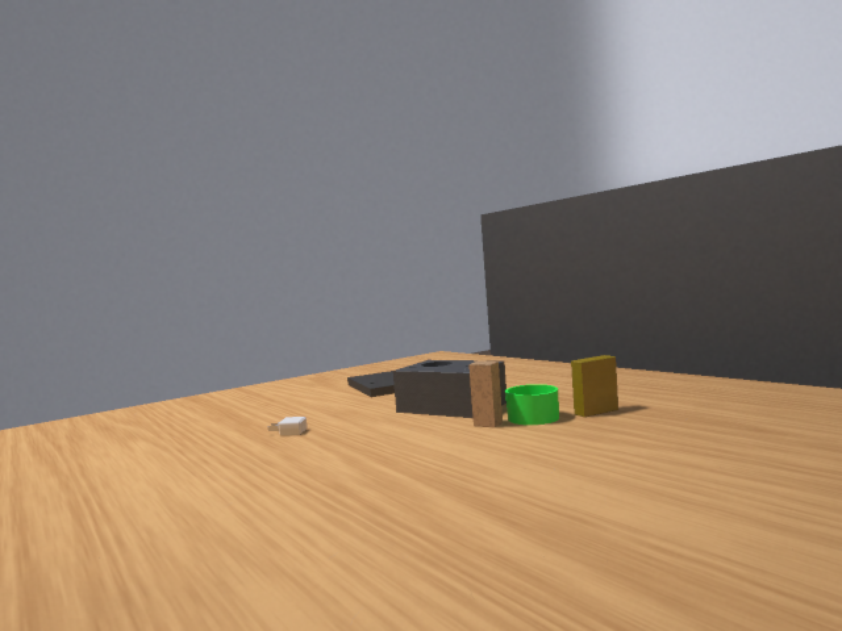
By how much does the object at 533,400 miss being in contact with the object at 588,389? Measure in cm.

1.8

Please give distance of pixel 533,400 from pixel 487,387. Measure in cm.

5.4

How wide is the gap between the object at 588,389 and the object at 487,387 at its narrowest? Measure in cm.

8.7

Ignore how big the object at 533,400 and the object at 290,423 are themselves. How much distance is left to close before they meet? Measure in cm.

24.7

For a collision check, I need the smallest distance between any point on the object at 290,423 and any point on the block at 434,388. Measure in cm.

12.1

